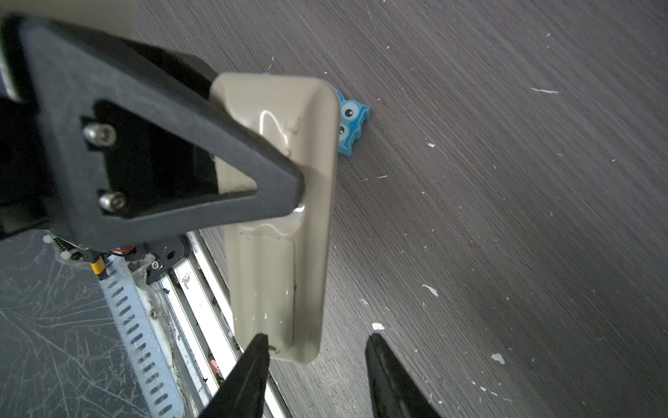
Between the blue toy at pixel (x=352, y=123) and the point at (x=243, y=319), the one closer to the camera is the point at (x=243, y=319).
Seen from the camera, the point at (x=489, y=353) lies at a depth of 8.2 in.
The point at (x=551, y=123) appears at a camera distance of 8.8 in.
The distance from the camera to the point at (x=303, y=258) is 3.8 in.
The distance between the lens and the point at (x=190, y=311) is 10.3 in.
